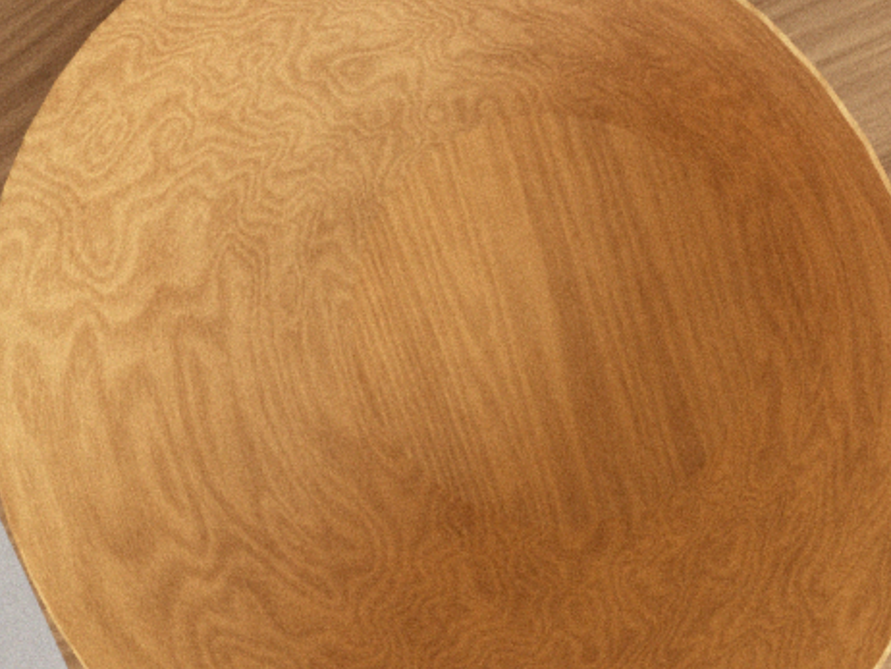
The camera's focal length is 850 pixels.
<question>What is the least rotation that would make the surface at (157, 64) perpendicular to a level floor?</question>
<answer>2 degrees</answer>
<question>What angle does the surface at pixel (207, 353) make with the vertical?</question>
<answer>10 degrees</answer>
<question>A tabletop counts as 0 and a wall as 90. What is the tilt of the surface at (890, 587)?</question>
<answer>90 degrees</answer>
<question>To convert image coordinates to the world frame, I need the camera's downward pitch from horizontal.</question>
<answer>69 degrees</answer>
